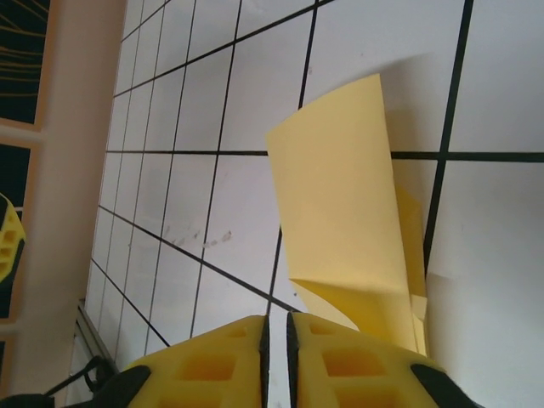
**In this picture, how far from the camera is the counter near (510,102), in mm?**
133mm.

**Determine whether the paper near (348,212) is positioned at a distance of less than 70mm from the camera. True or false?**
False.

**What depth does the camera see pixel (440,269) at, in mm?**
147mm.

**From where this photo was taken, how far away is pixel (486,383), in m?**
0.130m.

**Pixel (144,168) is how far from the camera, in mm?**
445mm.

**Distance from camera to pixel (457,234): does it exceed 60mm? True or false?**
True.

